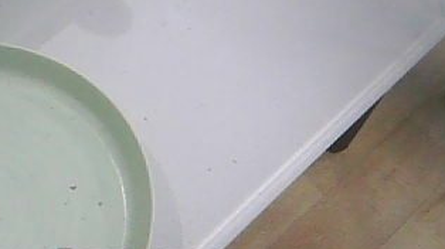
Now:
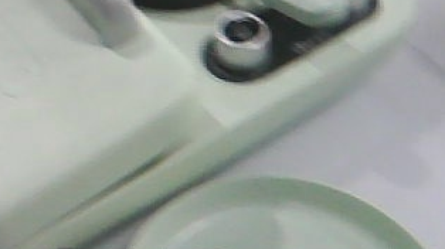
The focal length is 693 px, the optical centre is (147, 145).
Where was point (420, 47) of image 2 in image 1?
out of view
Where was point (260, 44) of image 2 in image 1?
out of view
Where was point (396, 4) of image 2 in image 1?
out of view
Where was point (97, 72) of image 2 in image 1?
out of view
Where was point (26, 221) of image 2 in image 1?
out of view
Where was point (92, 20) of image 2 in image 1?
out of view
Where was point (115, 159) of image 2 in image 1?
out of view
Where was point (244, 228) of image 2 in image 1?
out of view
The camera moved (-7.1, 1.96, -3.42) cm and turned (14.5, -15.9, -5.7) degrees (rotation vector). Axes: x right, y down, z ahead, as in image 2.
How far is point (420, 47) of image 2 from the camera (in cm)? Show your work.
In image 1: out of view, so can't triangulate
Depth ≈ 52.3 cm
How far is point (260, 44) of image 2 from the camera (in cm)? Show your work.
In image 1: out of view, so can't triangulate
Depth ≈ 42.3 cm
